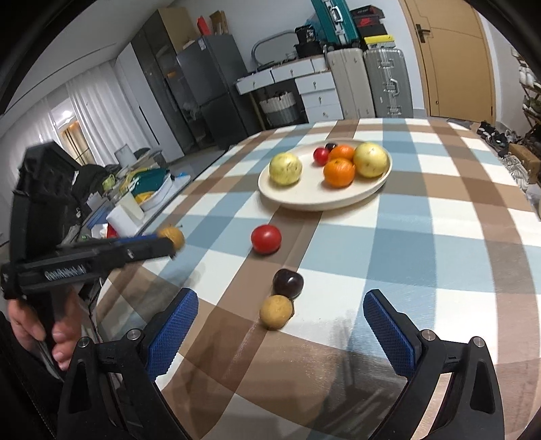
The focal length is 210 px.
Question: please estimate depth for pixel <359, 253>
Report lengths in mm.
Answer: 183 mm

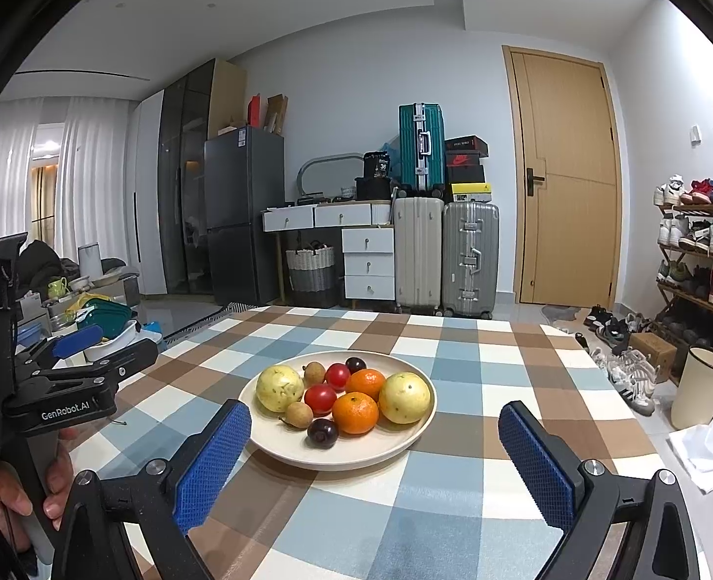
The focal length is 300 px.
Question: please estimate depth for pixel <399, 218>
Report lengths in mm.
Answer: 1974 mm

